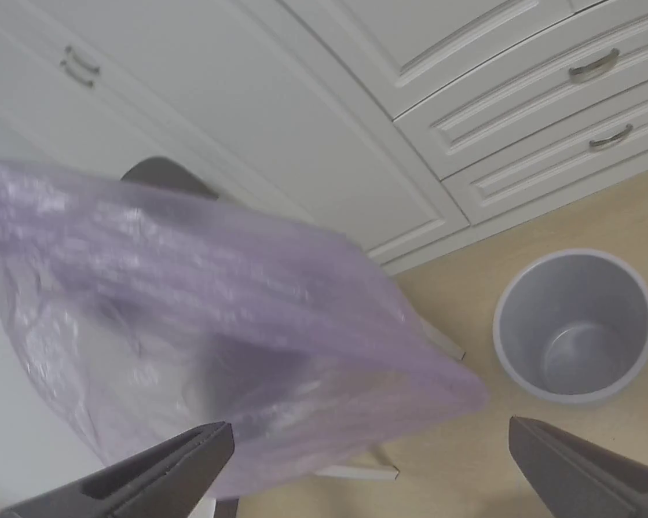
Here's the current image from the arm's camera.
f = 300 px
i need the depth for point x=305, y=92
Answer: 55.1 centimetres from the camera.
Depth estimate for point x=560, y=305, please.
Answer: Approximately 43.2 centimetres.
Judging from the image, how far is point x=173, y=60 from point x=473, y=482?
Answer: It's about 105.1 centimetres.
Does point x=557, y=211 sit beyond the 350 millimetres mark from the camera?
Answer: Yep.
